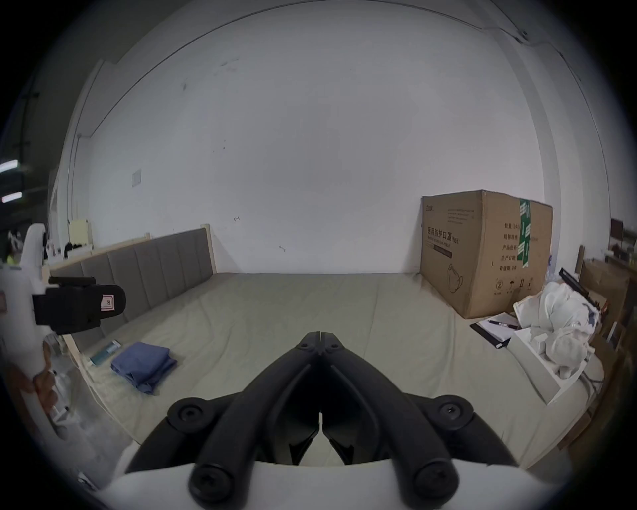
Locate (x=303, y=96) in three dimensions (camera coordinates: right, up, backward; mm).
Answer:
(-97, 1079, -982)

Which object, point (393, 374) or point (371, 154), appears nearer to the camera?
point (393, 374)

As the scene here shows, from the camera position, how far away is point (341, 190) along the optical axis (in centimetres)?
111.4

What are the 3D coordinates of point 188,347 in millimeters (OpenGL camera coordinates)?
(-433, -310, -489)

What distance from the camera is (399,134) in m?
0.965

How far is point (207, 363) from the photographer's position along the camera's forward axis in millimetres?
436

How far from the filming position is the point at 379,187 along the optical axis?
107.5 centimetres

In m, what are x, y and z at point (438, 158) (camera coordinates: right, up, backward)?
(0.773, 0.623, -0.954)

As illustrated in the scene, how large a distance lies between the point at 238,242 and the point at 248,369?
1018 millimetres

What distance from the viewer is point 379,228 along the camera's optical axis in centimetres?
113.2

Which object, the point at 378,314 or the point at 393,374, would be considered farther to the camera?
the point at 378,314

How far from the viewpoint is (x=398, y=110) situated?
91.6 centimetres

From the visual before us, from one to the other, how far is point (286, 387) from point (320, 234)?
1.148m

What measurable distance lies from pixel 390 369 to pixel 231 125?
5.442ft

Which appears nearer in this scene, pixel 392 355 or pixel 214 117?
pixel 392 355

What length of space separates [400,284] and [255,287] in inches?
31.84

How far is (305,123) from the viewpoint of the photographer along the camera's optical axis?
3.397 feet

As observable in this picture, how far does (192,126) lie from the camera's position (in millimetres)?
1123

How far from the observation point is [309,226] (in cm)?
119.3

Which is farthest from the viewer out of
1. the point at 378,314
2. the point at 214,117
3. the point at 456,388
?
the point at 214,117

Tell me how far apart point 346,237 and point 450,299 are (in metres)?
0.704

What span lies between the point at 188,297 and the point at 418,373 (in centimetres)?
109.5

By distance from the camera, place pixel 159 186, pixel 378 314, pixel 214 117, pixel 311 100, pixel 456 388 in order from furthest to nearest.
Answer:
pixel 159 186 → pixel 214 117 → pixel 311 100 → pixel 378 314 → pixel 456 388
